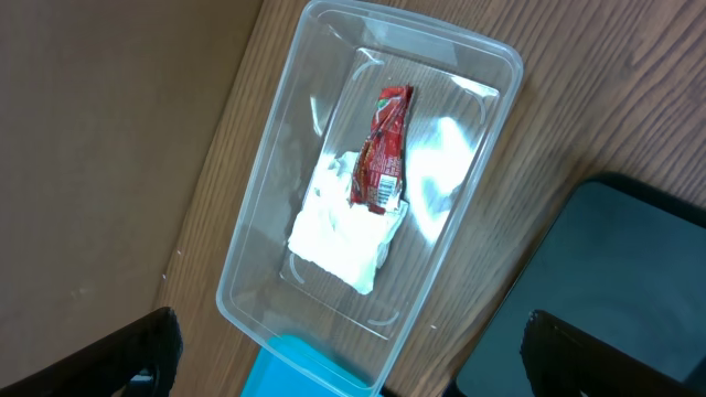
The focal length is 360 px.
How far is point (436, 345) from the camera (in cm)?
38.4
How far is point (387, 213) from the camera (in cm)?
37.1
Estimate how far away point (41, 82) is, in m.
0.28
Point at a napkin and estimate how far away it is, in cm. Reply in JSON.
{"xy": [343, 231], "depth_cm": 38.6}
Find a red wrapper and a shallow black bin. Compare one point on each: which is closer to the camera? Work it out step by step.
Red wrapper: pixel (384, 149), depth ≈ 34.9 cm
Shallow black bin: pixel (618, 288), depth ≈ 31.4 cm
Depths: 31.4 < 34.9
Answer: shallow black bin
